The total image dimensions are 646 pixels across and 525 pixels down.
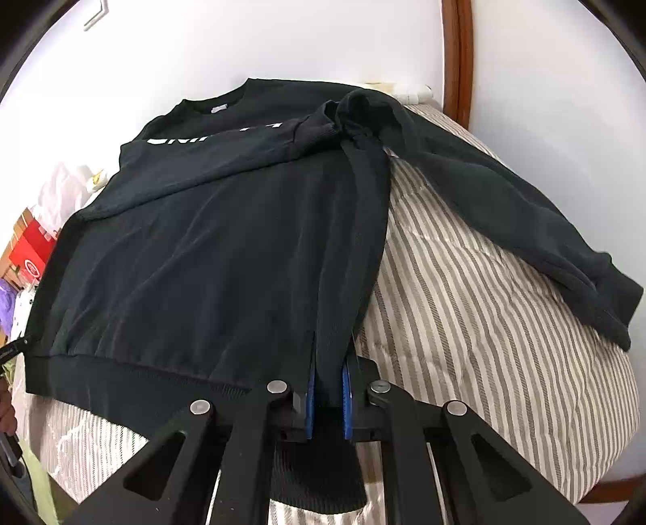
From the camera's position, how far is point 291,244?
20.0cm

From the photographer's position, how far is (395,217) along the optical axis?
0.211 m

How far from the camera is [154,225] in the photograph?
25.4 cm

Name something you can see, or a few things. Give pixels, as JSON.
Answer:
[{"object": "black sweatshirt", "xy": [226, 250]}, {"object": "bed", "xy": [484, 323]}]

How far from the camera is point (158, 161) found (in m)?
0.369

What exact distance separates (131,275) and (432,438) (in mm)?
286

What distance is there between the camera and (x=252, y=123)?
41.3 cm

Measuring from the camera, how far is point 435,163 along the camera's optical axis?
0.190 metres

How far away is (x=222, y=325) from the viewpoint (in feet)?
0.535

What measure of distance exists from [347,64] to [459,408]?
632 mm

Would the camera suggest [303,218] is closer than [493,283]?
No

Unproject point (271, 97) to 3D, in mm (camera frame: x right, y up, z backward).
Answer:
(-108, 350, -404)

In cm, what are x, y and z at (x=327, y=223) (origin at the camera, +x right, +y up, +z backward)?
(0.2, 4.0, -20.6)

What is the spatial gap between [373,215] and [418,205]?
0.055m

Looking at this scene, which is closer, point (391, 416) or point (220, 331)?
point (391, 416)

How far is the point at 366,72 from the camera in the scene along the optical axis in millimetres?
441

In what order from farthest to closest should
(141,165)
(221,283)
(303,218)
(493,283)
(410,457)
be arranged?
1. (141,165)
2. (303,218)
3. (221,283)
4. (493,283)
5. (410,457)

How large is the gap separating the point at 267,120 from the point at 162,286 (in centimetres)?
38.1
